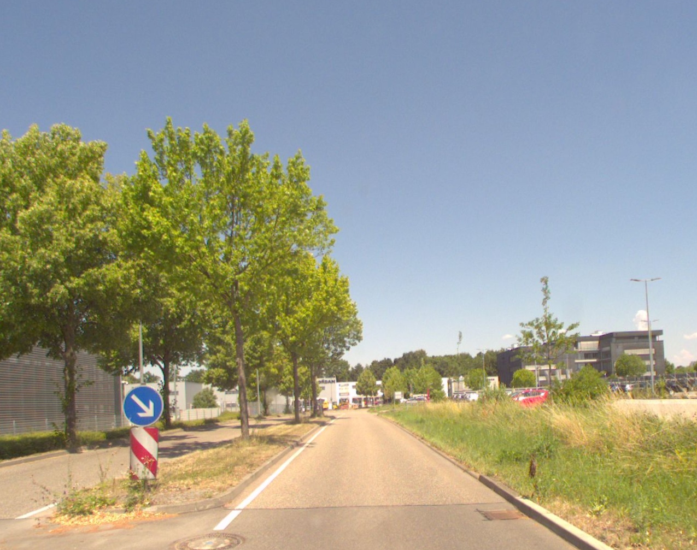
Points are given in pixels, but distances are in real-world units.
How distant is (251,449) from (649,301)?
42.4 m

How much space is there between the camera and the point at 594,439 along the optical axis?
29.5 ft

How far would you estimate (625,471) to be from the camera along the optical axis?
704cm

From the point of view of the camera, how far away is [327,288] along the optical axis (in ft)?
86.0

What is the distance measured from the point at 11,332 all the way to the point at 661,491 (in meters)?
16.5

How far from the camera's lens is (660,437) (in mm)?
8127

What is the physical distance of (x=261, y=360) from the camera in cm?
4391

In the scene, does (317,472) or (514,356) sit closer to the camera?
(317,472)

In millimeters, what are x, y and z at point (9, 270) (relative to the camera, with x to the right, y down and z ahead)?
(-9118, -43, 14805)

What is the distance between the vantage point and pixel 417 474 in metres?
9.30

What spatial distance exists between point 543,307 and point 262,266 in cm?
879

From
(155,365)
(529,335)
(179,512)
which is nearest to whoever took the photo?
(179,512)

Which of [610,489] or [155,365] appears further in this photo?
[155,365]

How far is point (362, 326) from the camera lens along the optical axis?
140ft

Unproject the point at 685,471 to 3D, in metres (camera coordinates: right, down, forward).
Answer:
(4.36, 2.47, 6.40)

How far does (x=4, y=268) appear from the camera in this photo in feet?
49.4

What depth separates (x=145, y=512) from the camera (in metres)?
6.59

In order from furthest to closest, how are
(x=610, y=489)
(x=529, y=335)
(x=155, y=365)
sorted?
1. (x=155, y=365)
2. (x=529, y=335)
3. (x=610, y=489)

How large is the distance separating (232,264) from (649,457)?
378 inches

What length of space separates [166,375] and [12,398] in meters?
12.7

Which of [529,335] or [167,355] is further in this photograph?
[167,355]

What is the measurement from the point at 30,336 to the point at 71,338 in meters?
1.18

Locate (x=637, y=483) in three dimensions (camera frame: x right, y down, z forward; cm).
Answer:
(365, 256, 621)
